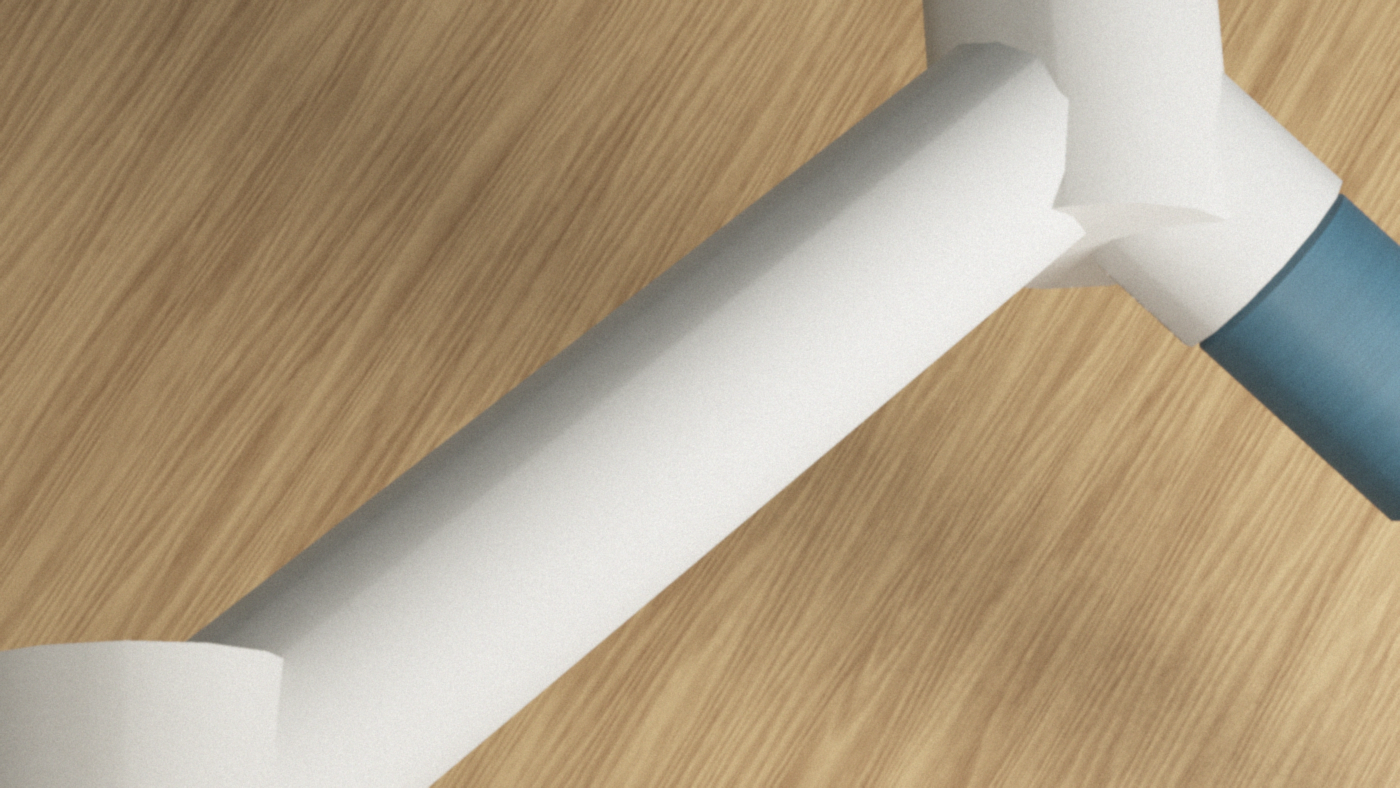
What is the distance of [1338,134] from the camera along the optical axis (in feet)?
4.258

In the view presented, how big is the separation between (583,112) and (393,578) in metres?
0.488

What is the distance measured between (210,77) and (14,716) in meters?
0.551

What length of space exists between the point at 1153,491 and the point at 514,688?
1.515ft

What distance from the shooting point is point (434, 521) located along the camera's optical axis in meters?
0.849

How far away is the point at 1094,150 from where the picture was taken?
3.147 ft

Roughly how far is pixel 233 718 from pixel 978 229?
9.93 inches

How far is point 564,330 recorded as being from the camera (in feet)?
4.206

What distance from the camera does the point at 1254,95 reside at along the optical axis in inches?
51.24

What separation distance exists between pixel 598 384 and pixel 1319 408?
0.731ft

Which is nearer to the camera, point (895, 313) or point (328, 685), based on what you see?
point (328, 685)

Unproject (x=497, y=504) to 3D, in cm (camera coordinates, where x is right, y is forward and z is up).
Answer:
(-4.8, 85.4, -2.6)

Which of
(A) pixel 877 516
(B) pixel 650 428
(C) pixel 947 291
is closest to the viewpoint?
(B) pixel 650 428

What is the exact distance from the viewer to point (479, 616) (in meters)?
0.841

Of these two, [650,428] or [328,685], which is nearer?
[328,685]

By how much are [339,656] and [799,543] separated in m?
0.455

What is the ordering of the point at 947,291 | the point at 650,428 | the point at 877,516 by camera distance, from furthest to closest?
the point at 877,516 → the point at 947,291 → the point at 650,428

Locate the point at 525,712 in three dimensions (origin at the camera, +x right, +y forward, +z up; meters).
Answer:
(-0.060, 1.249, -0.110)

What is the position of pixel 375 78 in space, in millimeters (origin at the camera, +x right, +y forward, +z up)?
(-117, 1306, 114)

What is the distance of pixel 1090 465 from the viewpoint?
126.9cm

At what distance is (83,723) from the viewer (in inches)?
30.86

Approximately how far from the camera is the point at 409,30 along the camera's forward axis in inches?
51.57

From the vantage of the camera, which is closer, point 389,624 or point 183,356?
point 389,624
